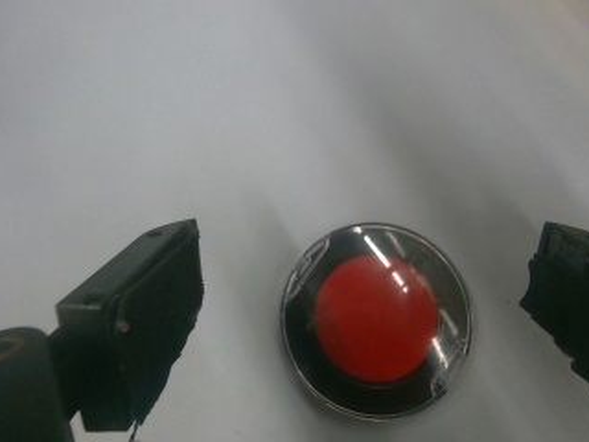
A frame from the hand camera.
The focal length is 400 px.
depth from camera for the disc near column 374, row 319
a. 7.0cm
b. 12.7cm
Answer:
b
I need to know if the point at column 175, row 393 is closer than 9cm to the camera.
a. Yes
b. No
Answer:
b
How far apart are the disc near column 374, row 319 and the point at column 575, row 291 in real space, point to point?
a. 4.0cm
b. 6.5cm
c. 10.4cm
d. 16.6cm
Answer:
b
What depth would a depth sensor at the camera report for the point at column 359, row 301?
a. 12.9cm
b. 7.3cm
c. 4.1cm
Answer:
a
The point at column 317, row 144 — depth?
a. 31.8cm
b. 15.3cm
Answer:
b
What distance separates the point at column 512, row 398 from the point at column 317, row 144?
a. 15.9cm
b. 32.8cm
c. 11.1cm
d. 22.8cm
Answer:
c
